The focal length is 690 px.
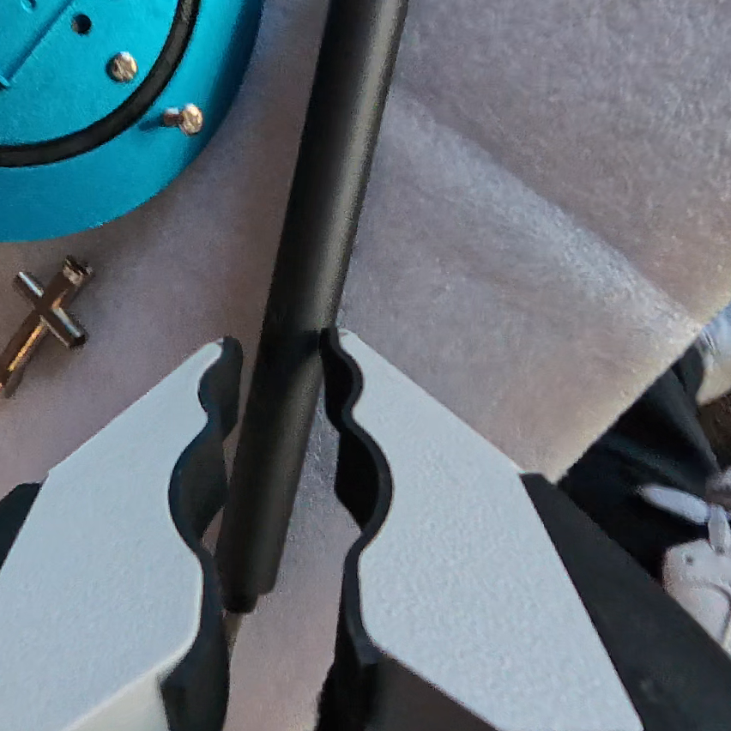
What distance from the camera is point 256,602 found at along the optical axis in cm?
16.7

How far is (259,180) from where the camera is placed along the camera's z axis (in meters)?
0.171

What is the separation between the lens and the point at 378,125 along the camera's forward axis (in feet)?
0.507

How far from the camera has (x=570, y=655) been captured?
0.072 m

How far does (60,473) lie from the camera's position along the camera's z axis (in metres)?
0.091

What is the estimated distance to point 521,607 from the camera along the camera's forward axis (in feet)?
0.253

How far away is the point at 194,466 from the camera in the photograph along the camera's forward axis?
3.84 inches

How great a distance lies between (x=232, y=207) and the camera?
0.173 m
